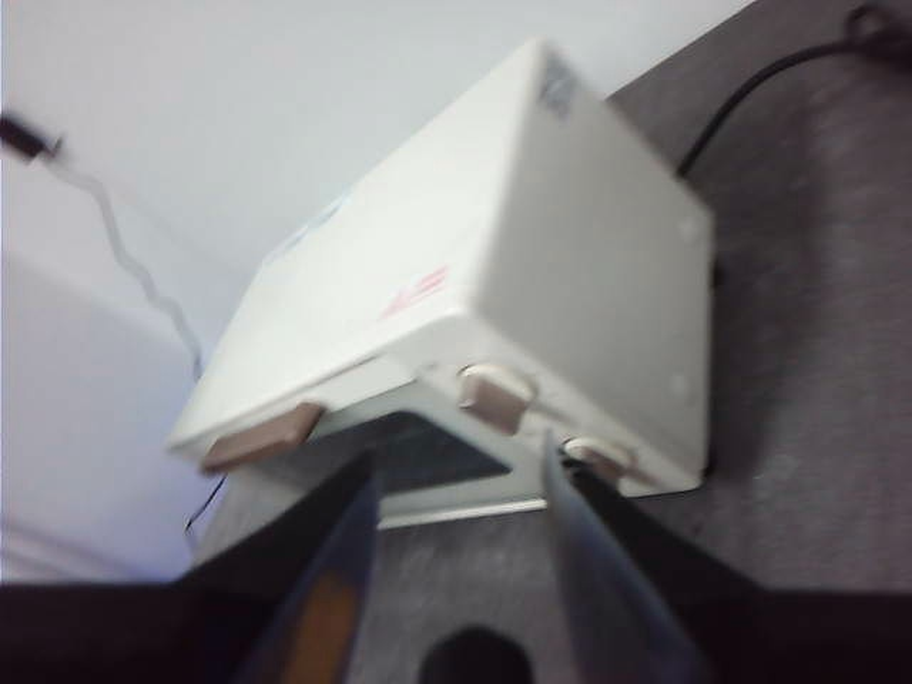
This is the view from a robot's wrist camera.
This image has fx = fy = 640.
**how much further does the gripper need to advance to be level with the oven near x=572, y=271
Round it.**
approx. 8 inches

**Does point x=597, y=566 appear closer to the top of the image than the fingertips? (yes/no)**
no

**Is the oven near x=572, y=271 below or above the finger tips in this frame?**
above

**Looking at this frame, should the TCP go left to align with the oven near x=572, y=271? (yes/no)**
no

